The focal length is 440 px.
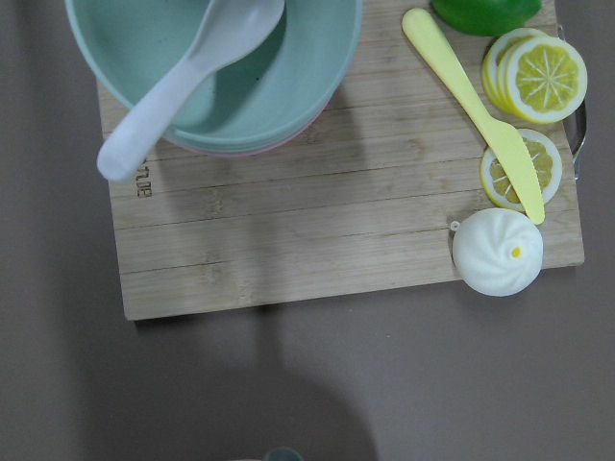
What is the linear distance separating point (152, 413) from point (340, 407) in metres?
0.14

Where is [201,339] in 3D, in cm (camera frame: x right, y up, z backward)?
(-7.7, -7.9, -31.9)

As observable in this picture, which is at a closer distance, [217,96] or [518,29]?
[217,96]

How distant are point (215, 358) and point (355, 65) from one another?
23.3cm

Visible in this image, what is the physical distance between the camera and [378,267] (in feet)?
1.05

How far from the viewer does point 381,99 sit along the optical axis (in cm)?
31.9

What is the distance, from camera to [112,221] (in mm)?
317

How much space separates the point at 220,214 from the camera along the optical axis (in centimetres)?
31.3

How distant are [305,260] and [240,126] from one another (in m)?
0.11

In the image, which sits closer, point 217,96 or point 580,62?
point 217,96

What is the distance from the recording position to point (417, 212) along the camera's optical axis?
321 millimetres

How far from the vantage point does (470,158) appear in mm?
322

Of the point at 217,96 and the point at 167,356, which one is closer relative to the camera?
the point at 217,96

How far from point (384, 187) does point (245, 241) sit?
4.20 inches

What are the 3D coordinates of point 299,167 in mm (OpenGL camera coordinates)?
(-7, 44, -316)

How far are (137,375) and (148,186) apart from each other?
0.442 feet

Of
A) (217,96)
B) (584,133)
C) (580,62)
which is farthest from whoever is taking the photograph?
(584,133)

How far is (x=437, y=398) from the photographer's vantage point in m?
0.33

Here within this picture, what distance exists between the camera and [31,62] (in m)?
0.32

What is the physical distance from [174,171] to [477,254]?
0.701 feet

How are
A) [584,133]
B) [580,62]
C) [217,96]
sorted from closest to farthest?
1. [217,96]
2. [580,62]
3. [584,133]

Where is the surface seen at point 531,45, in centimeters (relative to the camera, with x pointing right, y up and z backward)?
(15.4, 12.7, -30.6)

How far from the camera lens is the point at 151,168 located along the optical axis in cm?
31.0
